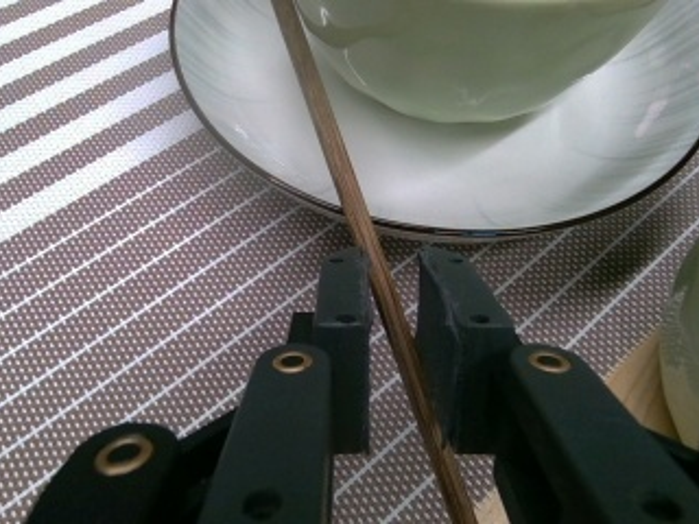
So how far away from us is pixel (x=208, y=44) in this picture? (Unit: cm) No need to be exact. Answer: 16cm from the camera.
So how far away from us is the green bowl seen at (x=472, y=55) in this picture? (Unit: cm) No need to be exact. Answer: 11cm from the camera.
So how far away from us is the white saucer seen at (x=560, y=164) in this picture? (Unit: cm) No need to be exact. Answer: 16cm from the camera.
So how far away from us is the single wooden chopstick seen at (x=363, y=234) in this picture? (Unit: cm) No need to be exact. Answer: 10cm from the camera.
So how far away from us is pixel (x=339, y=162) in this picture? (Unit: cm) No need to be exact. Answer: 11cm from the camera.
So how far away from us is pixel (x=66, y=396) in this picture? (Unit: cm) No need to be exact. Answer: 13cm from the camera.
